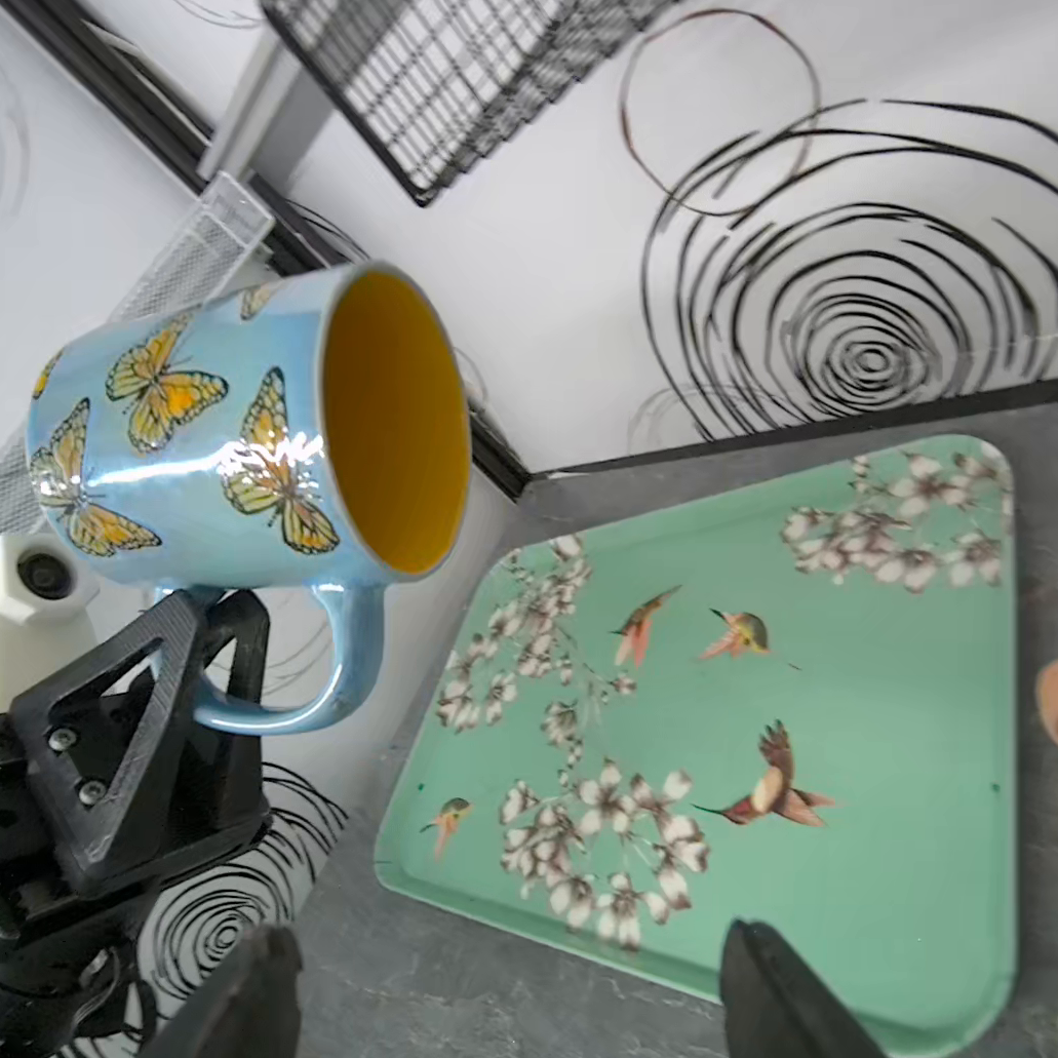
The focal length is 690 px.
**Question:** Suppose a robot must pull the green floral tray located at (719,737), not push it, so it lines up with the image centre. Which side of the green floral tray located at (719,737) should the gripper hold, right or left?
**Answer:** left

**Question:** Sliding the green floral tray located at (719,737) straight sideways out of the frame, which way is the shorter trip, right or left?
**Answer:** right

